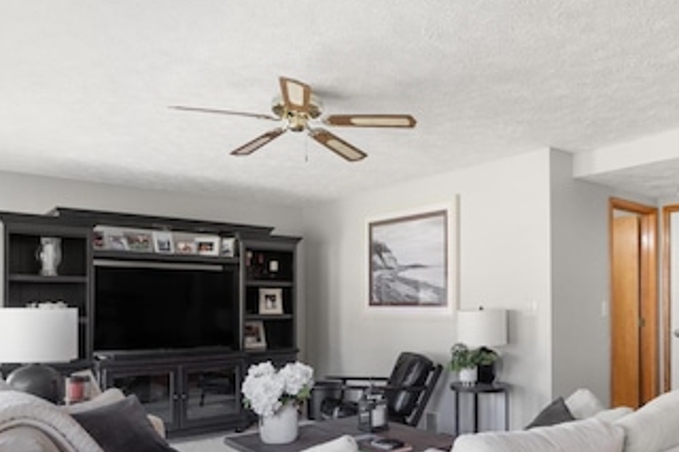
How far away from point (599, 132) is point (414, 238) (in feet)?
6.42

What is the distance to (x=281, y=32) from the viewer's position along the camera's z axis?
2.73m

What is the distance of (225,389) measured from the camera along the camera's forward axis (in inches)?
226

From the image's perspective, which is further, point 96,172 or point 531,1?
point 96,172

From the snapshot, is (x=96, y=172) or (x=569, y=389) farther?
(x=96, y=172)

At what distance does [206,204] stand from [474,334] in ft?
11.0

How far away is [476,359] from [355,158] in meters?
1.85

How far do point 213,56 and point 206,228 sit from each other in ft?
10.4

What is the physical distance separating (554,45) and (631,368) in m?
3.56

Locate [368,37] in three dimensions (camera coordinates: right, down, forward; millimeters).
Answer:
(138, -801, 2762)

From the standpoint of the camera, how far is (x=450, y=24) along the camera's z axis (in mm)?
2619

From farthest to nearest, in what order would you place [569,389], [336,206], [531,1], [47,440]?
[336,206]
[569,389]
[531,1]
[47,440]

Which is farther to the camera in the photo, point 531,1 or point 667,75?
point 667,75

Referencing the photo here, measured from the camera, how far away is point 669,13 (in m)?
2.46

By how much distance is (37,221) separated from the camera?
5.13 metres

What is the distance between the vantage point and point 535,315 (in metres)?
4.46

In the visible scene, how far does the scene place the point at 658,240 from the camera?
536 cm

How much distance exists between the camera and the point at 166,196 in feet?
20.6

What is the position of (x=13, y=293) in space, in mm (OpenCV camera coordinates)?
(-2667, 596, 5225)

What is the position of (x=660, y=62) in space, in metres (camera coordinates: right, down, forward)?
(1.56, -0.78, 2.93)

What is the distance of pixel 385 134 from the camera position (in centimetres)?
421

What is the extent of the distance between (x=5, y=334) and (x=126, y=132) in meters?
1.62

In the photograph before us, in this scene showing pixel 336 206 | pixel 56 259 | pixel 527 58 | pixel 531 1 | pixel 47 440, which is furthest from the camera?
pixel 336 206
